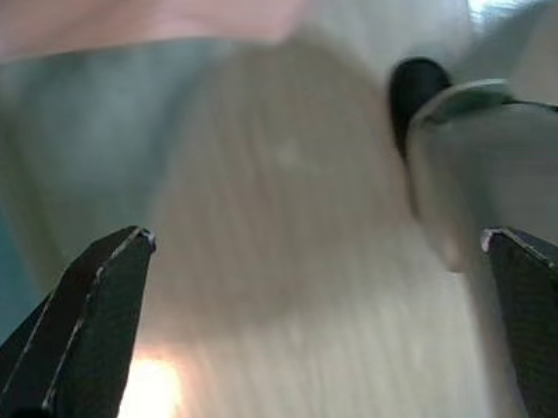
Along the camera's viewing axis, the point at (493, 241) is 11.4 centimetres out.
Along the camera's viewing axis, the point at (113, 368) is 9.1 centimetres out.
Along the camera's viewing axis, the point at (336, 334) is 72.9 centimetres out.
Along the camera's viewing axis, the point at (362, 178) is 62.8 centimetres out.
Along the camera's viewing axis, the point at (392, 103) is 58.4 centimetres out.
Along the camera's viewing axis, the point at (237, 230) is 68.9 centimetres out.
